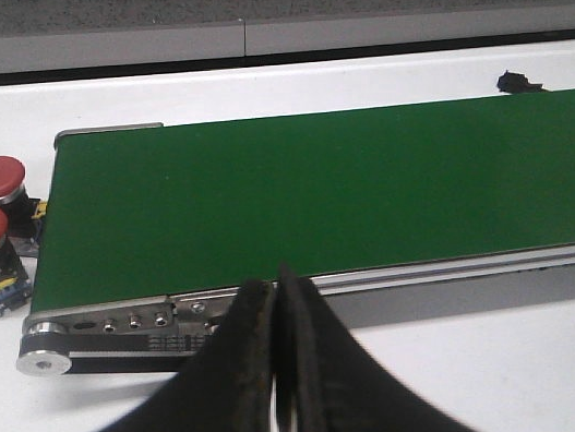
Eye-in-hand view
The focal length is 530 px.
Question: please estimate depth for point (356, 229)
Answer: It's roughly 34.6 cm from the lens.

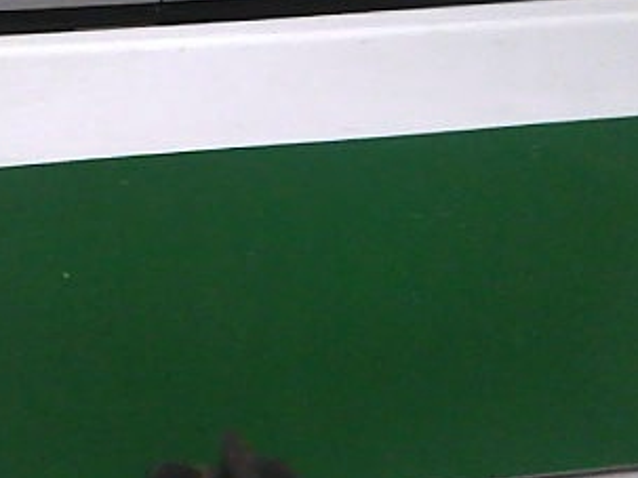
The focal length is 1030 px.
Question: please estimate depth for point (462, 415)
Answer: It's roughly 32.3 cm from the lens.

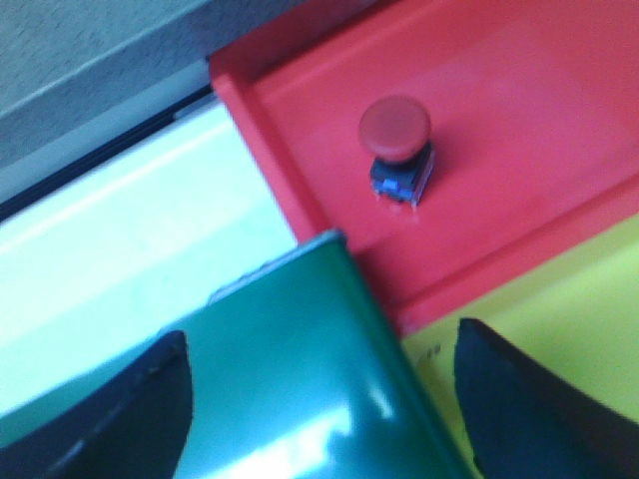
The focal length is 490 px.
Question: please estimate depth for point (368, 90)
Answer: It's roughly 36.3 cm from the lens.

